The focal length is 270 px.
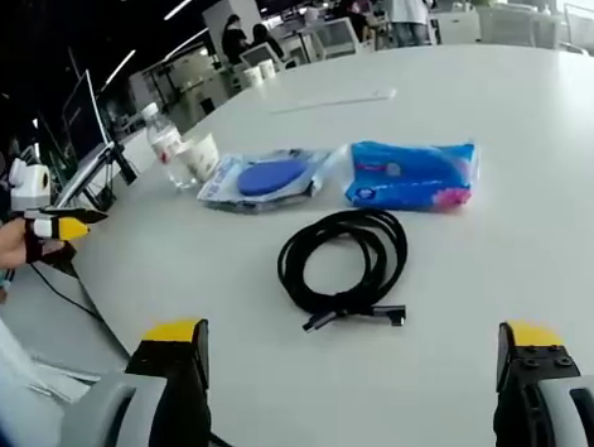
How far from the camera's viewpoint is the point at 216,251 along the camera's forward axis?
312 mm

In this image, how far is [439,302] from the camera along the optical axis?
167 millimetres

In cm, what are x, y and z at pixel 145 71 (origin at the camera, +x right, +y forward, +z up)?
(-325.2, 411.3, 290.8)

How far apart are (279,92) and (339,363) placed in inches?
31.66

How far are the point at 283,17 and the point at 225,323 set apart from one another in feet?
13.415

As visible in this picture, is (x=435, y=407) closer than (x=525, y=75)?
Yes

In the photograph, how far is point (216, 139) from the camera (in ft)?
2.152

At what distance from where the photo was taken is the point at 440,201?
21.8cm

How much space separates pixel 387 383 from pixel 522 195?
0.706ft

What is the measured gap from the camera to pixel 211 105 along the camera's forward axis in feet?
14.829

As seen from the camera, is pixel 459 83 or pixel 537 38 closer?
pixel 459 83

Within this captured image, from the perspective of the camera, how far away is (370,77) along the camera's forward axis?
599 mm

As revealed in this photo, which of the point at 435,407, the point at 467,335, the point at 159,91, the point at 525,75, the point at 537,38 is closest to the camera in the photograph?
the point at 435,407

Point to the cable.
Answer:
(344, 265)

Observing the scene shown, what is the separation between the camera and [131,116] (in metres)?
4.257

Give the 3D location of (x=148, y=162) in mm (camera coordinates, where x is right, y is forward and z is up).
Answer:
(-1251, 1912, 468)

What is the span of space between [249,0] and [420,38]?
420.9 centimetres

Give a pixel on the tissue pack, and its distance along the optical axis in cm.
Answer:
[411,176], 25.3 cm

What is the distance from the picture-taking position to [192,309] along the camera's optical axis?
0.259 metres
